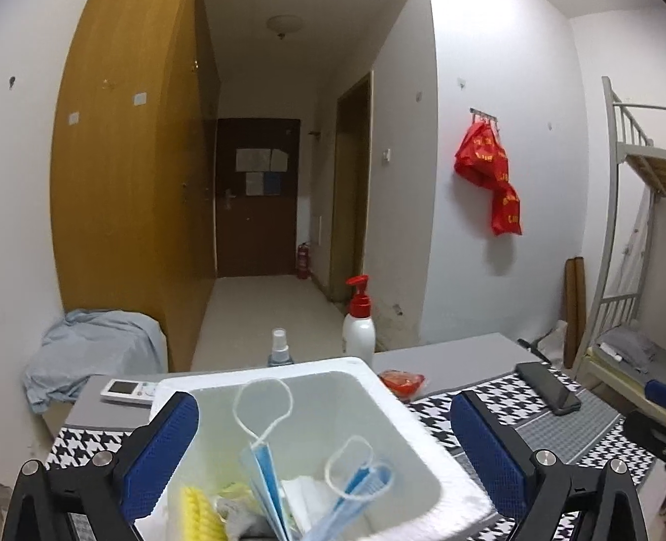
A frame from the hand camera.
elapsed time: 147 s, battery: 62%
**Question:** Figure out the depth difference between the spot at pixel (248, 261) and the closer spot at pixel (79, 256)
Give it in feet. Format: JSON
**Answer:** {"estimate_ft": 9.0}

**Question:** What's the z-distance of the white foam box at (425, 454) from the camera in feet? Format: JSON
**Answer:** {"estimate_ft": 0.5}

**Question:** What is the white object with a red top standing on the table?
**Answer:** It is a pump bottle.

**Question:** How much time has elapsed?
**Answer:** 147 s

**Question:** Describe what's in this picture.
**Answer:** A gripper's blue-padded fingers reach over an open foam container on a table, with a hallway, a dark door and a bunk bed behind it.

**Question:** Is the camera more than 0.2 feet away from the grey cloth at (242, 523)? Format: JSON
**Answer:** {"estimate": true}

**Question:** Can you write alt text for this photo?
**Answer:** A white foam box holding face masks and other items sits on a table in a room with a bunk bed and a wooden cupboard.

**Question:** How far away from the viewer does the yellow sponge at (203, 527) sit in feet? Format: JSON
**Answer:** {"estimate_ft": 0.4}

